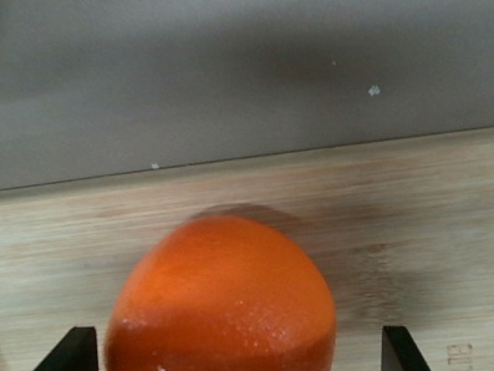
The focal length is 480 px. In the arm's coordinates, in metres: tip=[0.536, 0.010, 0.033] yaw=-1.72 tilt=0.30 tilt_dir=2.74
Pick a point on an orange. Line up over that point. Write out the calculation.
Orange: at (222, 330)
Going straight down, the gripper lands at: (241, 337)
Gap right in the image ≈ -0.002 m
Gap up in the image ≈ 0.024 m
Image right, in the arm's axes = (cos(yaw), sin(yaw)) = (cos(-1.72), sin(-1.72)) = (-0.149, -0.989)
Image up, in the arm's axes = (-sin(yaw), cos(yaw)) = (0.989, -0.149)
Move = gap right * image right + gap up * image up = -0.002 * (-0.149, -0.989) + 0.024 * (0.989, -0.149) = (0.024, -0.002) m
Target = tip + move = (0.536, 0.010) + (0.024, -0.002) = (0.560, 0.008) m
Distance to move = sqrt(0.024^2 + (-0.002)^2) = 0.024 m
Lined up already (within 0.02 m)? 0.024 >= 0.02, so no
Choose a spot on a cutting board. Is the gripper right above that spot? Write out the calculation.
Cutting board: at (412, 224)
Going straight down, the gripper lands at: (241, 337)
Gap right in the image ≈ 0.061 m
Gap up in the image ≈ 0.027 m
Image right, in the arm's axes = (cos(yaw), sin(yaw)) = (cos(-1.72), sin(-1.72)) = (-0.149, -0.989)
Image up, in the arm's axes = (-sin(yaw), cos(yaw)) = (0.989, -0.149)
Move = gap right * image right + gap up * image up = 0.061 * (-0.149, -0.989) + 0.027 * (0.989, -0.149) = (0.018, -0.064) m
Target = tip + move = (0.536, 0.010) + (0.018, -0.064) = (0.554, -0.054) m
Distance to move = sqrt(0.018^2 + (-0.064)^2) = 0.066 m
Lined up (within 0.02 m)? 0.066 >= 0.02, so no
